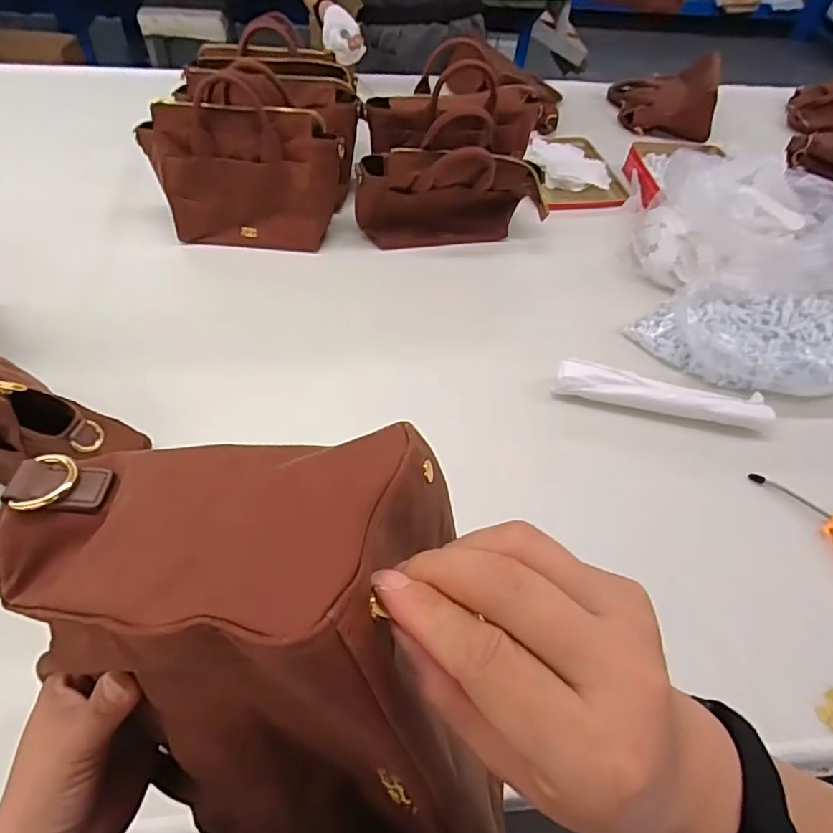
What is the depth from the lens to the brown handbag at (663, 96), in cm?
130.1
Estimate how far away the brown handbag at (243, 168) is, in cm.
87.1
